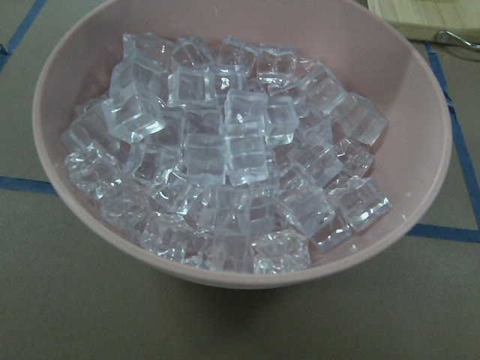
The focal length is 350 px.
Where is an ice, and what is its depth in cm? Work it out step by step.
Location: (280, 251)
Endpoints: (252, 255), (308, 248)
Apparent span = √((308 − 252)² + (255 − 248)²) = 56 px
Real span ≈ 2.9 cm
Distance = focal length × real span ÷ apparent span = 350 × 2.9 ÷ 56 = 18.1 cm
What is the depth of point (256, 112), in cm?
20.0
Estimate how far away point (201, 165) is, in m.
0.189
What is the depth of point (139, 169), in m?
0.184
